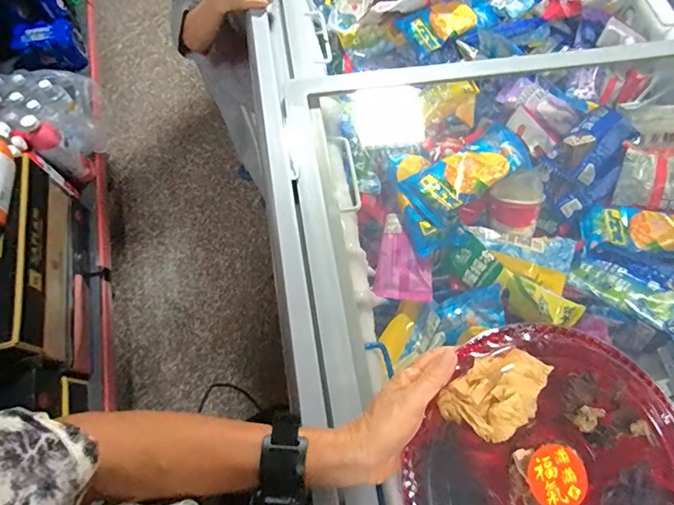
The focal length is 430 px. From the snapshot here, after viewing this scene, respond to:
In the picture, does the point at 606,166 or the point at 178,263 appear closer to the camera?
the point at 606,166

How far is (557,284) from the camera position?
0.588m

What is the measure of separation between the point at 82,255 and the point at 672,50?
4.572 feet

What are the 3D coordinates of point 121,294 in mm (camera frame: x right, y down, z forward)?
(-670, 131, 1412)

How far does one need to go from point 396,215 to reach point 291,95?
21.8cm

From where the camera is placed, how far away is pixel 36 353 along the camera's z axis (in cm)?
100.6

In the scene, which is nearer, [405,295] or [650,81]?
[405,295]

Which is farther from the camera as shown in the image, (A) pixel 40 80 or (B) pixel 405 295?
(A) pixel 40 80

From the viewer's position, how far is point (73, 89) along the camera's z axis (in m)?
1.387

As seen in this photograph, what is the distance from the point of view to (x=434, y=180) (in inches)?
23.65

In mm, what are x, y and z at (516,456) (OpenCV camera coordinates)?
(157, 178, 366)

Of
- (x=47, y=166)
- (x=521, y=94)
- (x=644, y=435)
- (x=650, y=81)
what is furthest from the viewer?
(x=47, y=166)

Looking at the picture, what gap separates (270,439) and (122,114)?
1710 mm

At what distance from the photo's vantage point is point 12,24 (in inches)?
61.81

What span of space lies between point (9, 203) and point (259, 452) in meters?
1.034

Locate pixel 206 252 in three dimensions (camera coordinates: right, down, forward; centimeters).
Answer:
(-43.0, -0.2, 147.7)

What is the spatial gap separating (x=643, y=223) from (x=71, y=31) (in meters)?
1.823

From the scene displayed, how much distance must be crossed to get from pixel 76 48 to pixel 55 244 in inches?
31.41

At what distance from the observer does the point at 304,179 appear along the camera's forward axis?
532 mm

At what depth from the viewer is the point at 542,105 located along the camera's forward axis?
2.146 ft

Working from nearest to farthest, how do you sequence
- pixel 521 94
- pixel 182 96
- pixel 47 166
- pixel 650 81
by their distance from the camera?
pixel 521 94
pixel 650 81
pixel 47 166
pixel 182 96

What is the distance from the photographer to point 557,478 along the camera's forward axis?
0.345 meters

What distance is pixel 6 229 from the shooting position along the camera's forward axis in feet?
3.435
